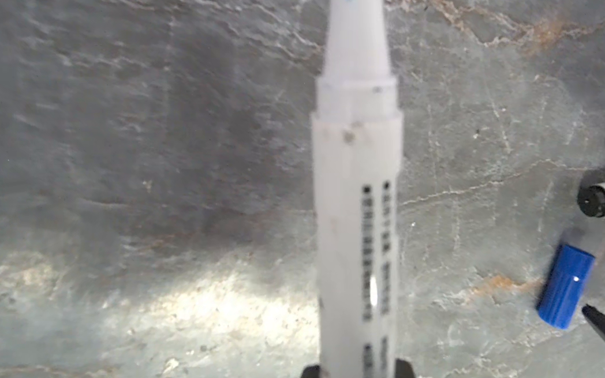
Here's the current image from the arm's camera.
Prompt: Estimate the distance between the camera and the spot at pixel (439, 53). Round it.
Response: 13 cm

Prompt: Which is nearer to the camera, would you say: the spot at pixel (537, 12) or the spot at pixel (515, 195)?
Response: the spot at pixel (537, 12)

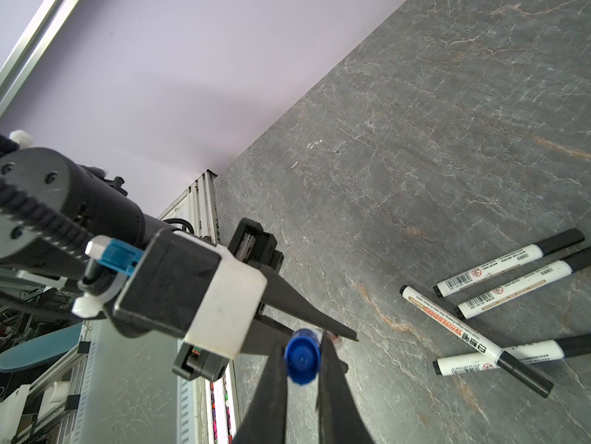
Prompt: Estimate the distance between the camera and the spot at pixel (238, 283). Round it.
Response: 10 cm

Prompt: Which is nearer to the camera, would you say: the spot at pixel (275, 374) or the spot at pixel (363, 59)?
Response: the spot at pixel (275, 374)

